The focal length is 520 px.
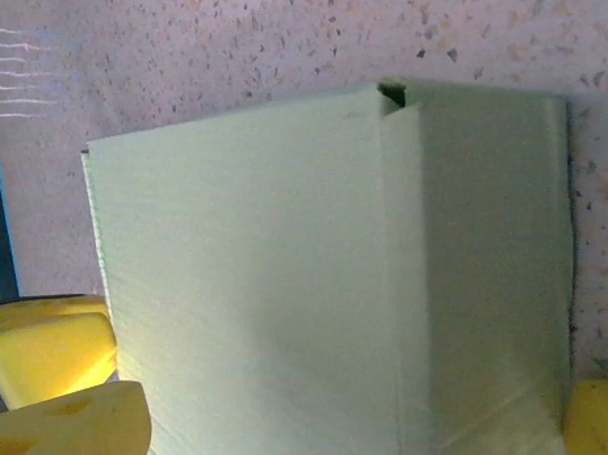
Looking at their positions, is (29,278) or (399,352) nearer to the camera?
(399,352)

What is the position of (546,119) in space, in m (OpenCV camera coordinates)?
(0.040, -0.018, 0.081)

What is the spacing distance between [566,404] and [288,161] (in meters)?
0.067

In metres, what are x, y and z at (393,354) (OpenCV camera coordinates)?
(0.013, 0.018, 0.071)

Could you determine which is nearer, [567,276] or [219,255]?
[567,276]

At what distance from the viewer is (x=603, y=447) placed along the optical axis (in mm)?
78

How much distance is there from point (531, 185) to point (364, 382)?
0.041m

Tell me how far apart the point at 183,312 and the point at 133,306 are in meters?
0.042

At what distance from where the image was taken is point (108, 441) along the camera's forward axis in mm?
84

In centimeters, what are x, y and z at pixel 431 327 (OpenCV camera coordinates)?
(1.7, 1.3, 6.8)

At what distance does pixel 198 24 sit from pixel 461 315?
15.6cm

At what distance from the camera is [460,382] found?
7.2 centimetres

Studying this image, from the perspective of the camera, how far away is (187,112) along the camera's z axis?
20.7 cm

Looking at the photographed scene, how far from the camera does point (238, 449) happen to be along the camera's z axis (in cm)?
11.8

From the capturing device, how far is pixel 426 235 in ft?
0.218

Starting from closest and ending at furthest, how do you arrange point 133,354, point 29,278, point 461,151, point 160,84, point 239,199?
point 461,151, point 239,199, point 133,354, point 160,84, point 29,278

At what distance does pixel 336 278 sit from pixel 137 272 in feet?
0.314

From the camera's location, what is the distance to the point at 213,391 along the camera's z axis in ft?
0.410

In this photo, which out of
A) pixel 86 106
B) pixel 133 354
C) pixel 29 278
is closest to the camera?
pixel 133 354

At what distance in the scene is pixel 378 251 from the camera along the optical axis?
70 millimetres

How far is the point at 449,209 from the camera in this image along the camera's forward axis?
0.068 metres

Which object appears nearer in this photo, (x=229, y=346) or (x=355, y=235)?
(x=355, y=235)

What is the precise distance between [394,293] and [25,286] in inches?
24.65
